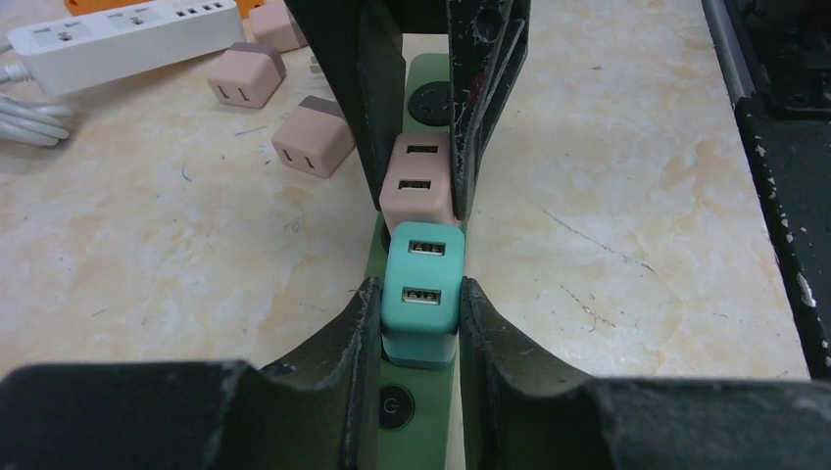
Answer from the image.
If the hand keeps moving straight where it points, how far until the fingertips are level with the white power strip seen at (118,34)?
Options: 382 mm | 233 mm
233 mm
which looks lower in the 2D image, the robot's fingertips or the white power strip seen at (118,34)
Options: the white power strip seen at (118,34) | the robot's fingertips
the robot's fingertips
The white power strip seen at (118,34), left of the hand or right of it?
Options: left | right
left
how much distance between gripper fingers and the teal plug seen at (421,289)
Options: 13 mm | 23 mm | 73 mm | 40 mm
13 mm
